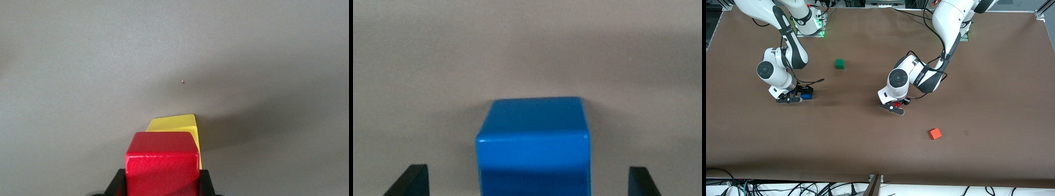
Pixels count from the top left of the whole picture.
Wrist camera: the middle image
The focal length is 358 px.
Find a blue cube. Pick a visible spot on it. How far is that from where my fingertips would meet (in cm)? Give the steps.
Where the fingertips would meet: at (532, 177), depth: about 16.4 cm
Blue cube: at (533, 165), depth: about 16.0 cm
Ahead = object depth - fingertip depth = 16.0 - 16.4 = -0.4 cm
Right of the fingertips: about 0.1 cm
Down from the fingertips: about -0.7 cm
Distance = sqrt(ahead^2 + right^2 + down^2) = sqrt((-0.4)^2 + 0.1^2 + (-0.7)^2) = 0.8 cm
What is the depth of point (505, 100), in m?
0.20
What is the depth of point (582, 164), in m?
0.16
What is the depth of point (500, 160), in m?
0.16
